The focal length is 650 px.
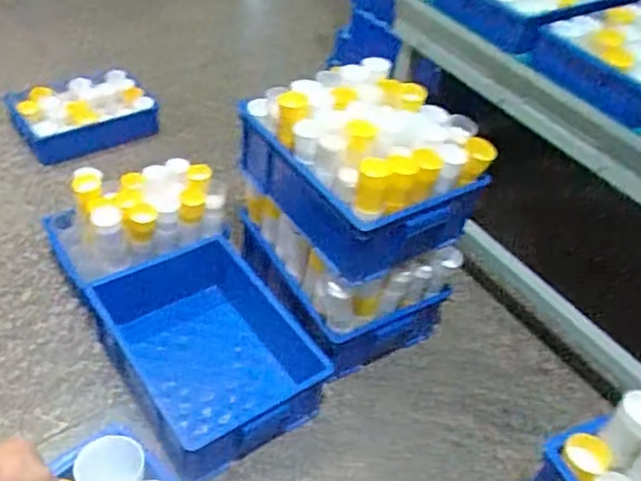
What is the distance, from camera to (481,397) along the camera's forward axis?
1.46 metres

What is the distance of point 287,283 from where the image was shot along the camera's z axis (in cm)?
145.5

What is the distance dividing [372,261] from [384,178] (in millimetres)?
171

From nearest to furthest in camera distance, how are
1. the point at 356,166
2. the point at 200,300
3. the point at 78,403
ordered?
the point at 356,166 < the point at 78,403 < the point at 200,300

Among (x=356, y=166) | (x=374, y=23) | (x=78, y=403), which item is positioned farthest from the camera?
(x=374, y=23)

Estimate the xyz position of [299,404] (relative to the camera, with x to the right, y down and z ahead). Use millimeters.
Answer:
(-43, 338, 1332)

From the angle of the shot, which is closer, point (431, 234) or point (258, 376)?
point (431, 234)

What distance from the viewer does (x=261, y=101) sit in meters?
1.38

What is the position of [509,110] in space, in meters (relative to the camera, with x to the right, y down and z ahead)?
(0.418, -0.288, 1.434)

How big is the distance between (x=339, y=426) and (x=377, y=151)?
1.952 ft

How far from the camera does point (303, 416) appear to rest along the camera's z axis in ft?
4.45

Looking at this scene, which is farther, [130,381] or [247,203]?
[247,203]

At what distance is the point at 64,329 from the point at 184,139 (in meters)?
0.76

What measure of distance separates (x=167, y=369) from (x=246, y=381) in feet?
0.57

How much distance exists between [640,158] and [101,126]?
140.6 cm

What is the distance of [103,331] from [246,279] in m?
0.34

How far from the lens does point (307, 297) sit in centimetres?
137.2

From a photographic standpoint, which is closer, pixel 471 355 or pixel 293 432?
pixel 293 432

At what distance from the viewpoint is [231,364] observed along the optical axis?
143.1cm

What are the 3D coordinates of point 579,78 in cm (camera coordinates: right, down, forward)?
(54.0, -33.7, 135.1)

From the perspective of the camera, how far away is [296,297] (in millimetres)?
1443

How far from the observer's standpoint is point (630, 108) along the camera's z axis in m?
1.29

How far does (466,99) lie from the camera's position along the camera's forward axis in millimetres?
1595
